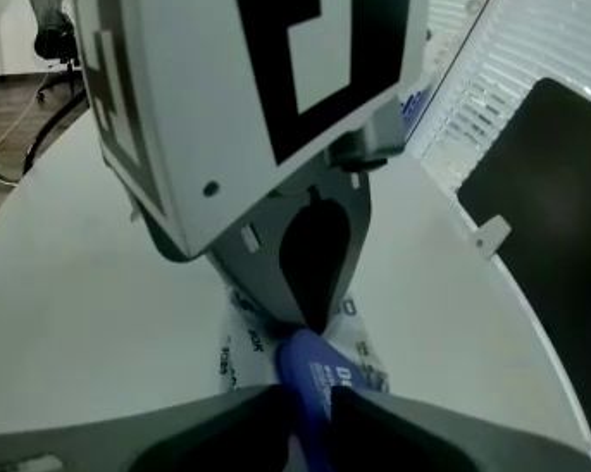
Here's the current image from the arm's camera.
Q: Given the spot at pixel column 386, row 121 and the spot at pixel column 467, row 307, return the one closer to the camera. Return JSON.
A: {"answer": "spot at pixel column 386, row 121"}
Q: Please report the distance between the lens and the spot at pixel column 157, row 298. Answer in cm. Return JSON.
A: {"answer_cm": 17.1}
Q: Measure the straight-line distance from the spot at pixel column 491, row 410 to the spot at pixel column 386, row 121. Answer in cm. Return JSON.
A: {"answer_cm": 24.2}
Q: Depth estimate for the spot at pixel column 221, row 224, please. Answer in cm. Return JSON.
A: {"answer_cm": 6.7}
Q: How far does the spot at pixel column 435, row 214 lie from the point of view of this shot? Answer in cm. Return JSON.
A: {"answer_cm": 36.0}
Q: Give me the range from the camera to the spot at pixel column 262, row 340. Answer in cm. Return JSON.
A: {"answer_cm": 13.6}
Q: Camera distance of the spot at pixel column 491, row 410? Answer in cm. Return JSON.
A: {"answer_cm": 15.8}
